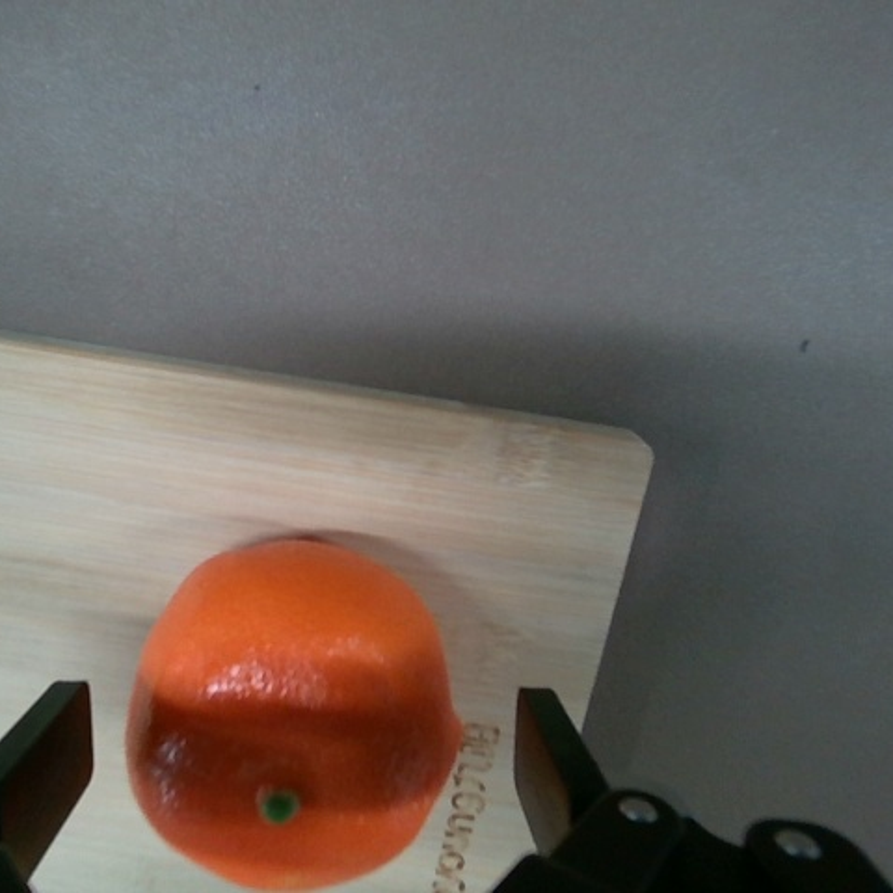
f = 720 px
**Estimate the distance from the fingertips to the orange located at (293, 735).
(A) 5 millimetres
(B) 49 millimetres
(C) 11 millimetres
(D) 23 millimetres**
D

